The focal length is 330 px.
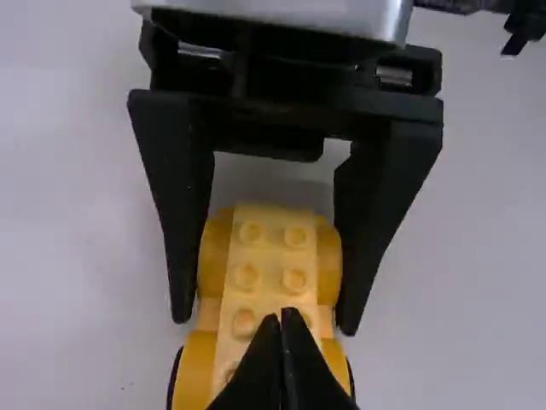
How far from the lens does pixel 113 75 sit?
21.5 cm

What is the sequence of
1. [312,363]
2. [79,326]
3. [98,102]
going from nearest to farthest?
1. [312,363]
2. [79,326]
3. [98,102]

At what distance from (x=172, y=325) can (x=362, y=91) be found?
117 millimetres

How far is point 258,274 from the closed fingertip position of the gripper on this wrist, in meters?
0.03

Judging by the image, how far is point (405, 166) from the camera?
107 millimetres

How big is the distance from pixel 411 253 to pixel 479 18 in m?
0.26

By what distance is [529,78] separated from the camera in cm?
26.1

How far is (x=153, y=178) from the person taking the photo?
0.11 metres

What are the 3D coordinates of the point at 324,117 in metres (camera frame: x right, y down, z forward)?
(0.015, -0.030, 0.109)

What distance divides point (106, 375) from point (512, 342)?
17.6cm

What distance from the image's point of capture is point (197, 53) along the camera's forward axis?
10.6cm

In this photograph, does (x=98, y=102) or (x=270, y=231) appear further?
(x=98, y=102)

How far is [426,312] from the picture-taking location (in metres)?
0.15

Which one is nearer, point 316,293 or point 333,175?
point 316,293

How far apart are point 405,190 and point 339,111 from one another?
0.03 metres

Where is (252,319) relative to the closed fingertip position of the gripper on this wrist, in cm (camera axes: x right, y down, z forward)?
(-0.9, 0.1, 1.2)

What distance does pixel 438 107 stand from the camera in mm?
106

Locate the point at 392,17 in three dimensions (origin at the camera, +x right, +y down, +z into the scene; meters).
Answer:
(0.020, -0.035, 0.060)

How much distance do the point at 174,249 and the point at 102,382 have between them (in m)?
0.06

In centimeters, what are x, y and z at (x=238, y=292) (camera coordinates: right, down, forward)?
(-1.4, 2.8, 11.1)

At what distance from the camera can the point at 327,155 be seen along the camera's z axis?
0.20 metres

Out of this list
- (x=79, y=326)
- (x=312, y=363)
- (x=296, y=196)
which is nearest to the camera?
(x=312, y=363)

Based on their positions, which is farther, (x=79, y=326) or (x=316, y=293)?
(x=79, y=326)

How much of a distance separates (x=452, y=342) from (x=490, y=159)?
0.12 metres

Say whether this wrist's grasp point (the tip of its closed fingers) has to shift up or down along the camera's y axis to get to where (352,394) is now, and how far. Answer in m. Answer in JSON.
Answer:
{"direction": "down", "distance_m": 0.030}

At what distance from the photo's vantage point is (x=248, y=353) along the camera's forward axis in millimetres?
69

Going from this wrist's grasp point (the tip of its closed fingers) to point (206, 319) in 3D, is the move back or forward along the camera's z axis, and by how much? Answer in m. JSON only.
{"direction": "forward", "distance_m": 0.025}
